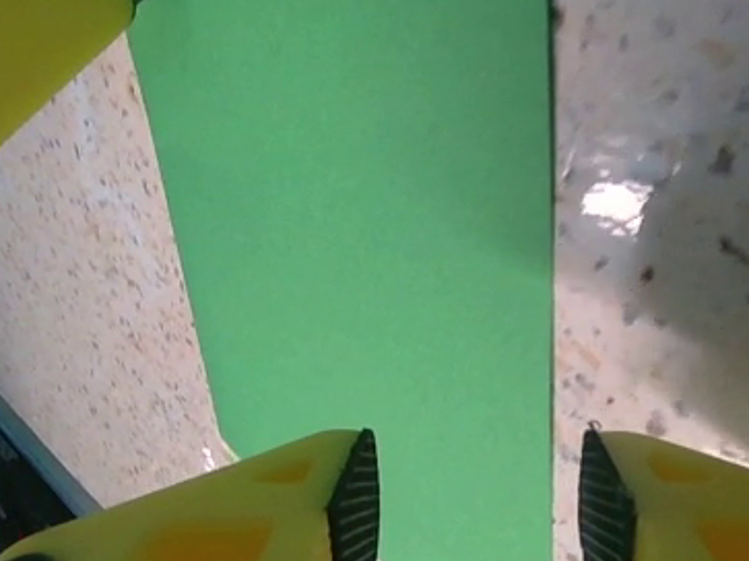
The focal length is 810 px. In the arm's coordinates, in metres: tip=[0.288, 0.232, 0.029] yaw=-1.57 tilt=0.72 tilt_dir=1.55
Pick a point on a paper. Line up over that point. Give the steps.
Paper: at (351, 79)
Where the gripper would land: (590, 370)
Gap right in the picture ≈ -0.043 m
Gap up in the picture ≈ 0.032 m
Picture right, in the arm's axes = (cos(yaw), sin(yaw)) = (cos(-1.57), sin(-1.57)) = (0.001, -1.000)
Picture up, in the arm's axes = (-sin(yaw), cos(yaw)) = (1.000, 0.001)
Move = gap right * picture right + gap up * picture up = -0.043 * (0.001, -1.000) + 0.032 * (1.000, 0.001) = (0.032, 0.043) m
New position = tip + move = (0.288, 0.232) + (0.032, 0.043) = (0.320, 0.275) m
Distance to move = sqrt(0.032^2 + 0.043^2) = 0.054 m
Lined up already (within 0.02 m)? 0.054 >= 0.02, so no
